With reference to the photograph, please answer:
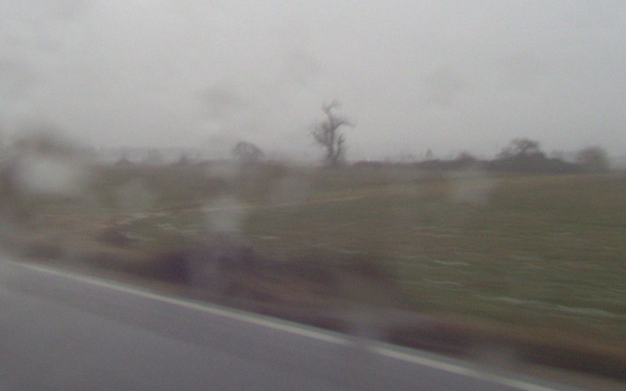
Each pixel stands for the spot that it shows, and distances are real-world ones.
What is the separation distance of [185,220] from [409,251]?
390 inches

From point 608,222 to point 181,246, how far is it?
17.5 m

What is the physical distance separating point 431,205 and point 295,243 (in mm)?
16762

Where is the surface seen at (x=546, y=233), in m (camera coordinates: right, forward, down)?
(7.81, 21.54, 1.20)

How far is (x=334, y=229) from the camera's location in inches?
895

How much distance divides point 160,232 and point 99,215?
213 inches

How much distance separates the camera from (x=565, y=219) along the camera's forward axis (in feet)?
87.2

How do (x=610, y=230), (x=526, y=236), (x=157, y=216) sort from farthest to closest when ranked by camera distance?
(x=157, y=216) → (x=610, y=230) → (x=526, y=236)

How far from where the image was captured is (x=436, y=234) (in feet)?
70.4

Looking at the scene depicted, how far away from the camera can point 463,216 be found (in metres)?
27.7

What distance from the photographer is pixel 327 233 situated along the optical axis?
837 inches

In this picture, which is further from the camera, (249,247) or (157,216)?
(157,216)

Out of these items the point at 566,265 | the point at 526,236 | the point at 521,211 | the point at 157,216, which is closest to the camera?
the point at 566,265

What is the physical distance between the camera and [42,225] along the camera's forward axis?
66.8 ft

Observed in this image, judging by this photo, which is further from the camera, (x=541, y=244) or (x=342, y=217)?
(x=342, y=217)

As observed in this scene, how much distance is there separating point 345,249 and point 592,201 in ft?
87.0

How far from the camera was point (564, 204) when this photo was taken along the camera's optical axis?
116ft

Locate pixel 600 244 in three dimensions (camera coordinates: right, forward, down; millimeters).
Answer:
(8181, 18548, 1340)

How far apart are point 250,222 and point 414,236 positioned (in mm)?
6571

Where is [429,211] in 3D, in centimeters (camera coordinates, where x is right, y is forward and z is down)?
(537, 2942, 70)

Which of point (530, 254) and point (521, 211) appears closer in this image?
point (530, 254)

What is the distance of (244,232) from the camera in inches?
843

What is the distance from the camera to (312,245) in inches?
737
